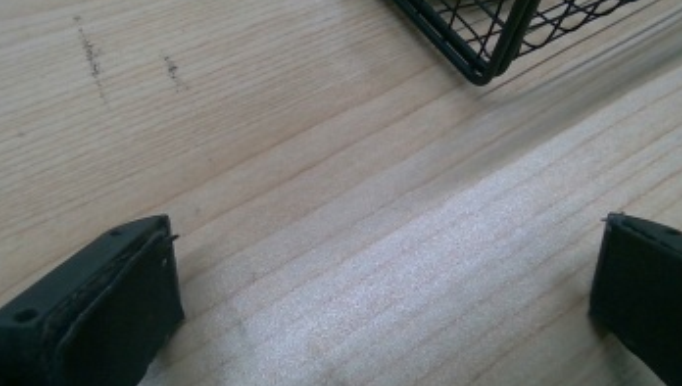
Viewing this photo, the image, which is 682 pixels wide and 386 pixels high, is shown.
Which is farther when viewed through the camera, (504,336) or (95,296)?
(504,336)

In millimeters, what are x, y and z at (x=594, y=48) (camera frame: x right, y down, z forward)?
(80, -46, 135)

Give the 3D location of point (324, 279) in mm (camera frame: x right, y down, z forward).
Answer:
(-4, 21, 101)

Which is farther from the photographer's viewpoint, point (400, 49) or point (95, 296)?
point (400, 49)

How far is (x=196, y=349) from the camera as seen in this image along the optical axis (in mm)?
93

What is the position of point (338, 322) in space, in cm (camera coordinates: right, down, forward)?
(-0.1, 2.9, 9.6)

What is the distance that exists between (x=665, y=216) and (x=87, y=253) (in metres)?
0.130

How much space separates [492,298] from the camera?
0.098 m

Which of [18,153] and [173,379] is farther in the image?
[18,153]

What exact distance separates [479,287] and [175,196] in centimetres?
8.0

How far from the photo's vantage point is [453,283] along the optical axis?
0.100 m

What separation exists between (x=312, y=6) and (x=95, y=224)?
9.6cm

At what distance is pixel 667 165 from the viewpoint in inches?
4.51

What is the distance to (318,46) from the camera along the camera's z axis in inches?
5.36

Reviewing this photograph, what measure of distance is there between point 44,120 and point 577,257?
0.149 metres

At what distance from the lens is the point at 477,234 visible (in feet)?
0.347

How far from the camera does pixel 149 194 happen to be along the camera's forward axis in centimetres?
11.1

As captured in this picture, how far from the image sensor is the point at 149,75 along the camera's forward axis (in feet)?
0.429

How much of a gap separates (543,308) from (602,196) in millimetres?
36

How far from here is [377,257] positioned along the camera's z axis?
103 millimetres

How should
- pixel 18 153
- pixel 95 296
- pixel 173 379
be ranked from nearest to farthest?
1. pixel 95 296
2. pixel 173 379
3. pixel 18 153

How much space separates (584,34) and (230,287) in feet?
0.439

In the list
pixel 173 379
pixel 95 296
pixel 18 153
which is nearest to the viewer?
pixel 95 296
